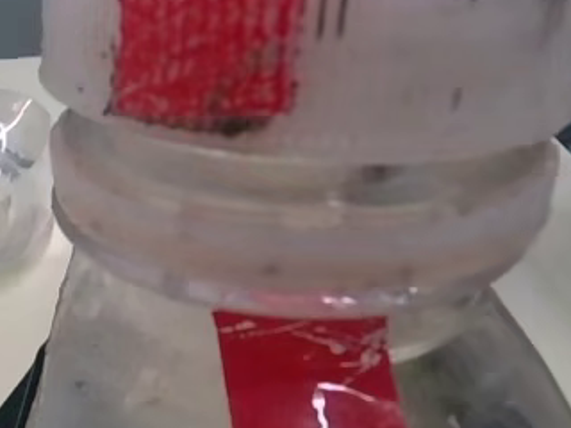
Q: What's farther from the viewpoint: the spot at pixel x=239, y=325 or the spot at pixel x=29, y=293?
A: the spot at pixel x=29, y=293
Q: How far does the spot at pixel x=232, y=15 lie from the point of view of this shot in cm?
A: approximately 6.0 centimeters
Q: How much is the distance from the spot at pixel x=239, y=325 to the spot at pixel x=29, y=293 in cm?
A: approximately 25.8 centimeters
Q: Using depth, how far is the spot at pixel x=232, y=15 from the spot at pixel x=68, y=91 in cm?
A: approximately 1.7 centimeters
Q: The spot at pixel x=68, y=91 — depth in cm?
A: approximately 6.4 centimeters
